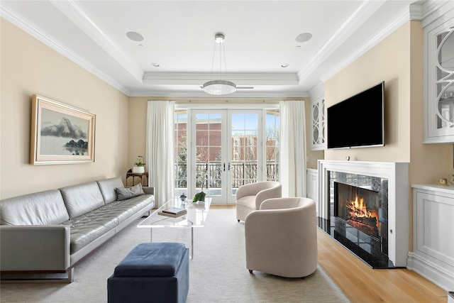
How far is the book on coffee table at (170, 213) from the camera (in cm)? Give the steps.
Edge pixels: (159, 211), (186, 213)
Real size ≈ 35.5 cm
Size in pixels = √((186 − 159)² + (213 − 211)²) = 27 px
Focal length ≈ 240 px
Distance from the camera = focal length × real size ÷ size in pixels = 240 × 35.5 ÷ 27 = 315.6 cm
